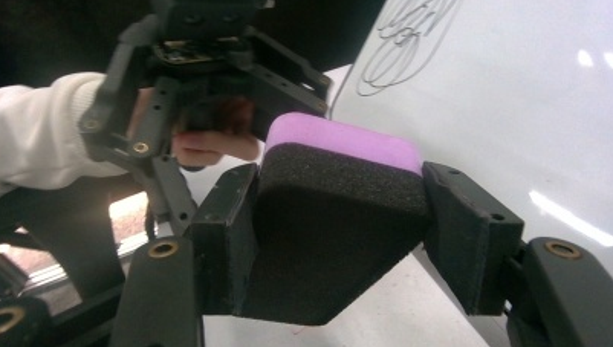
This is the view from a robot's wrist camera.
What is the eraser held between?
The black gripper jaws
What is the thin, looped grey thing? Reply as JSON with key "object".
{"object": "cable"}
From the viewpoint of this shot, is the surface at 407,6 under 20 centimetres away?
nope
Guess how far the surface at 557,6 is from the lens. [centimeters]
17.8 centimetres
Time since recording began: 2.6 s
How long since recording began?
Recording began 2.6 s ago.
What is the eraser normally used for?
Wiping a whiteboard
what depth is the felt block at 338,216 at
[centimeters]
8.8 centimetres
